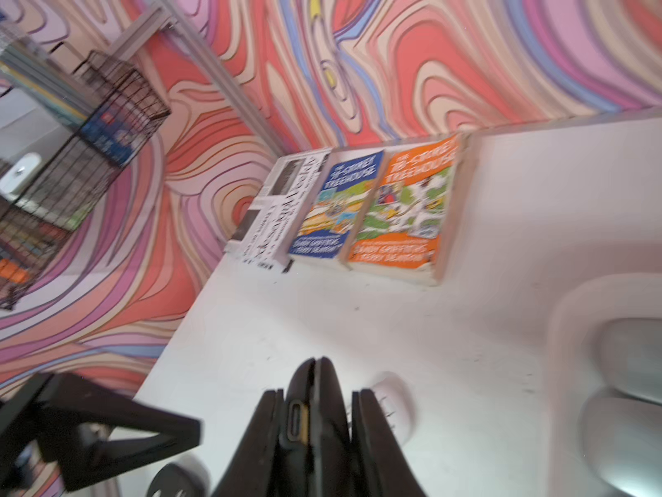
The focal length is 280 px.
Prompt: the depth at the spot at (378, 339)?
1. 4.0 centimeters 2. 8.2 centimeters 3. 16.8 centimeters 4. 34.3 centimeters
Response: 4. 34.3 centimeters

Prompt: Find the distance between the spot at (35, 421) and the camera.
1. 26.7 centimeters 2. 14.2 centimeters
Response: 2. 14.2 centimeters

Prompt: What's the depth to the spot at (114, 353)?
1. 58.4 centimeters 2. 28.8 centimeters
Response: 1. 58.4 centimeters

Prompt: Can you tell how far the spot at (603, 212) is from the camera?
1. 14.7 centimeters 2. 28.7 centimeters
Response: 2. 28.7 centimeters

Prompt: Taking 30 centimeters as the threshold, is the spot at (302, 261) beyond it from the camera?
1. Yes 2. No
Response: 1. Yes

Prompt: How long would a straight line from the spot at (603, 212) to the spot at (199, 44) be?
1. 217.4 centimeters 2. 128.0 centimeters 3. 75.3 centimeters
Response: 3. 75.3 centimeters

